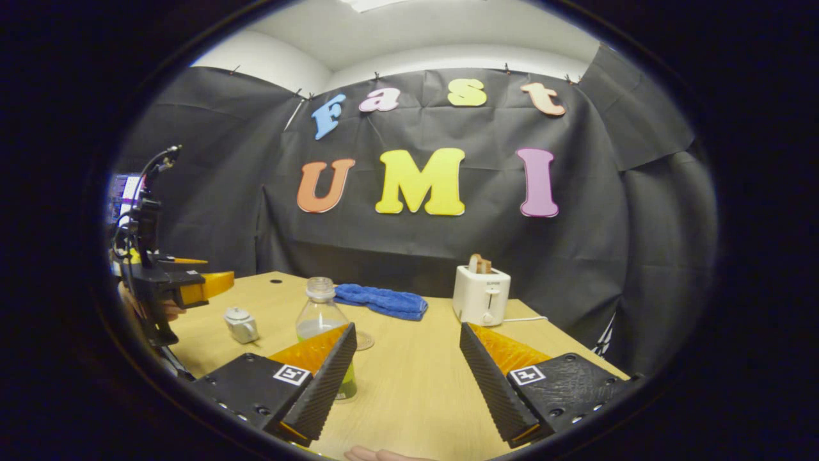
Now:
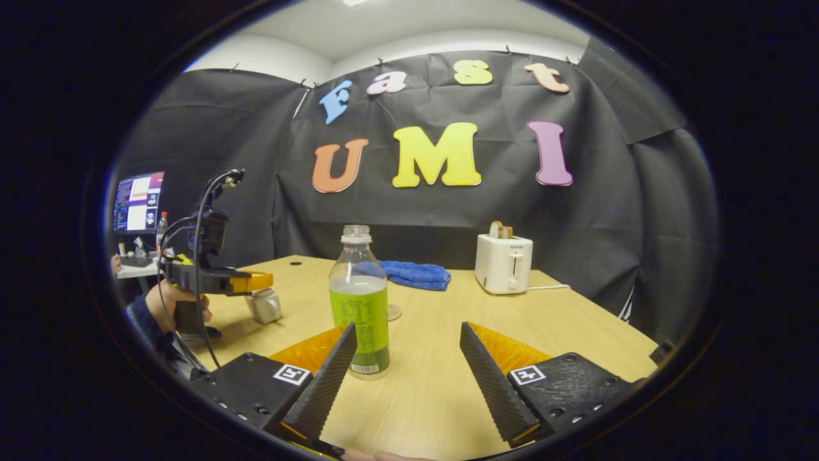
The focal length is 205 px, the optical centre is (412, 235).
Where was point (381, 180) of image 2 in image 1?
[365, 204]
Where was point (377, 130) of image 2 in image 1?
[364, 151]
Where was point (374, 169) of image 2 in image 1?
[359, 192]
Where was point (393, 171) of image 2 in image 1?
[377, 196]
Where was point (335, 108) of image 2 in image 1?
[326, 123]
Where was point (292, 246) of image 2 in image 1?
[273, 263]
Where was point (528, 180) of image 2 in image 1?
[512, 212]
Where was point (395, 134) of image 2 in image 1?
[382, 157]
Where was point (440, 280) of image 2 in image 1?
[416, 311]
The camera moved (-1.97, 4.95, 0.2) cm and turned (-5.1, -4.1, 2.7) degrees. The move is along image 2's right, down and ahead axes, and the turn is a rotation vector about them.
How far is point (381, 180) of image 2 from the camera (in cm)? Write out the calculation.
In image 1: (365, 204)
Lens distortion: too large to triangulate
Estimated depth ≈ 84.6 cm
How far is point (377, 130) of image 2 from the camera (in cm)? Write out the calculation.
In image 1: (364, 151)
Lens distortion: too large to triangulate
Estimated depth ≈ 86.8 cm
